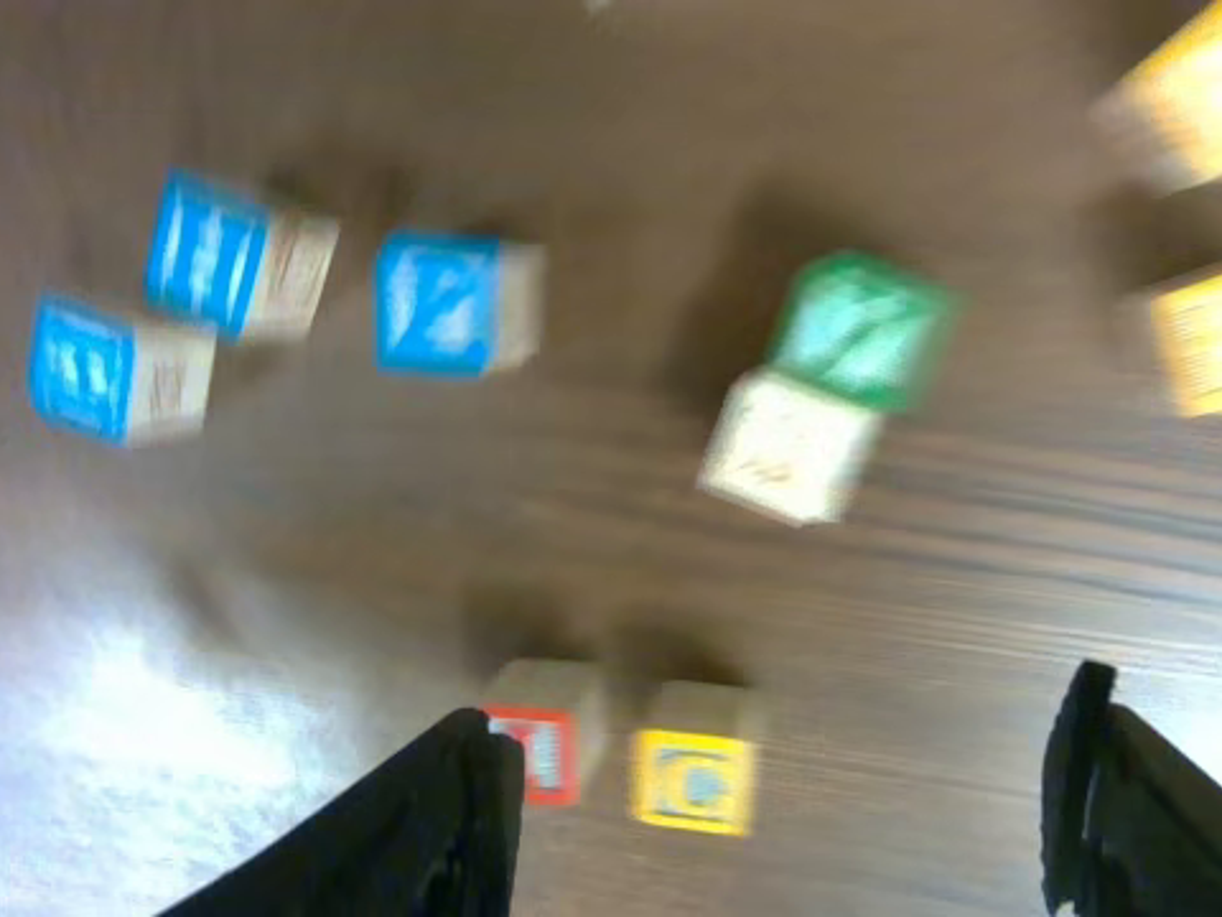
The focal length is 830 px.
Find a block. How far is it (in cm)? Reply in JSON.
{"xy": [118, 368], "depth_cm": 22.3}
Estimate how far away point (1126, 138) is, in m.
0.208
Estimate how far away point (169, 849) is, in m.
0.294
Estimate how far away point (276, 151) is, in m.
0.238
